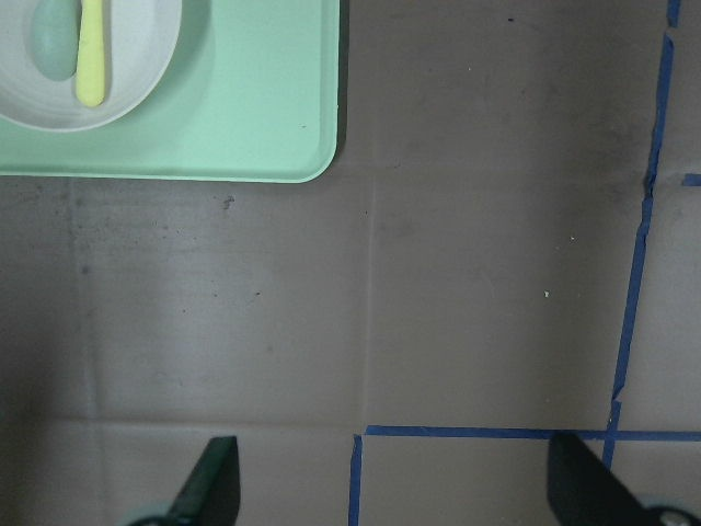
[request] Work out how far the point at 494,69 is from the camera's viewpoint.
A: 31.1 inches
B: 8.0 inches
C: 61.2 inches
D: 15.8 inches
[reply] D
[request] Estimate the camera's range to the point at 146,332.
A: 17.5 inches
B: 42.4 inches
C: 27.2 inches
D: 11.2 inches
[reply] A
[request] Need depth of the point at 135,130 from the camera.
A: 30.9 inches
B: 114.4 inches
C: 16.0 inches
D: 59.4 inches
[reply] C
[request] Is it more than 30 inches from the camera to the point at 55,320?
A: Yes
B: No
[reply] B
